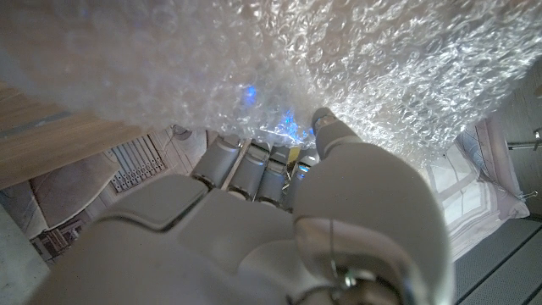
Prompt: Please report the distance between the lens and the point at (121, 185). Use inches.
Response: It's 18.8 in away.

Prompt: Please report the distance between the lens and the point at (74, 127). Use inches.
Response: It's 10.9 in away.

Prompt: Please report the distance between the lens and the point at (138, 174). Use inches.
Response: It's 19.2 in away.

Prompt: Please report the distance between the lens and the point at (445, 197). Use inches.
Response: It's 25.7 in away.

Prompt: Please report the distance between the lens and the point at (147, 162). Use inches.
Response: It's 19.4 in away.

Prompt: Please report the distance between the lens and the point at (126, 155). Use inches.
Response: It's 18.8 in away.

